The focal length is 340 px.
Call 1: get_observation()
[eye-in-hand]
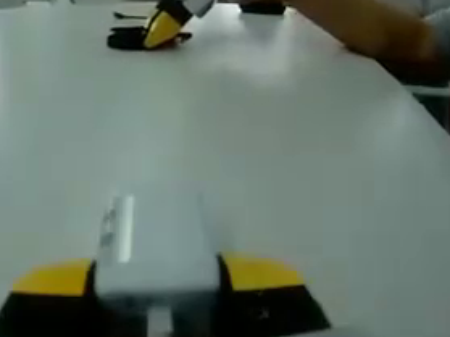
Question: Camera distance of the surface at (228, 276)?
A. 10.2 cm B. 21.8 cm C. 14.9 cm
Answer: A.

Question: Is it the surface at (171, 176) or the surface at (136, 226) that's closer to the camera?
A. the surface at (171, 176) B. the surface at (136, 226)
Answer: B.

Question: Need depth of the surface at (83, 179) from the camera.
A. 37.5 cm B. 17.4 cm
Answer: B.

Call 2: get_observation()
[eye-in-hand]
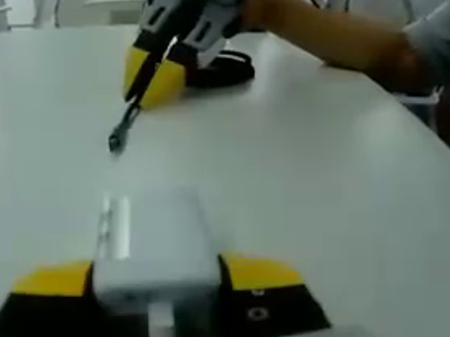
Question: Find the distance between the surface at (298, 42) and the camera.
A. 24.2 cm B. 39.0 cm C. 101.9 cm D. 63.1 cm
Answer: B.

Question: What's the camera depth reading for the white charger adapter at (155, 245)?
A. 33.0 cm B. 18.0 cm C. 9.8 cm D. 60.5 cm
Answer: C.

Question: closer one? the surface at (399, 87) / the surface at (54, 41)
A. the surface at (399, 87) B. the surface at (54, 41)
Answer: A.

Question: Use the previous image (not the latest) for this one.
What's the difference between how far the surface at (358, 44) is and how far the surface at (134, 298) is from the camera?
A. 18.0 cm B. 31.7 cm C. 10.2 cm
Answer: B.

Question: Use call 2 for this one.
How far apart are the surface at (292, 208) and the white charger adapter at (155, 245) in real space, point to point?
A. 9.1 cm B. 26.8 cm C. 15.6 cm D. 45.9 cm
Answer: A.

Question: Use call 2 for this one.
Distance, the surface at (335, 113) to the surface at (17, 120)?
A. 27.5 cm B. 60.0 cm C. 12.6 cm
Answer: A.

